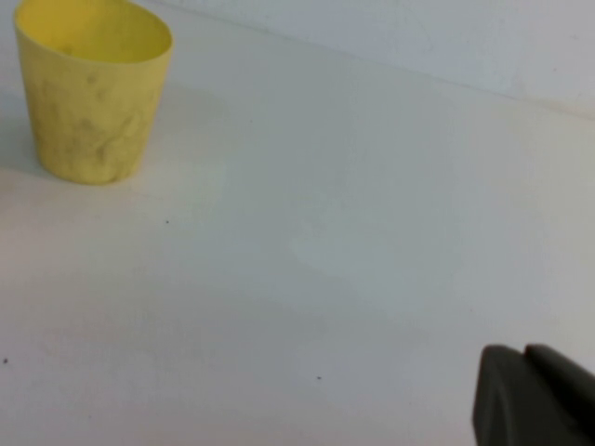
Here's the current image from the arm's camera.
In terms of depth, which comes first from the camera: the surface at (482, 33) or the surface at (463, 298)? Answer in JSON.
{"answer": "surface at (463, 298)"}
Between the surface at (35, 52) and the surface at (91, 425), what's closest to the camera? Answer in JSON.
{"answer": "surface at (91, 425)"}
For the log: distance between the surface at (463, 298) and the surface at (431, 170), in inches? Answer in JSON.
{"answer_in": 5.6}
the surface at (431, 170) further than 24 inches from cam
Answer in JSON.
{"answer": false}
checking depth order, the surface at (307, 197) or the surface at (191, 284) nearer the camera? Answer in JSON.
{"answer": "surface at (191, 284)"}
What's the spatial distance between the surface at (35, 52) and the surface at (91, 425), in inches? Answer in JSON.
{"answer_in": 6.8}
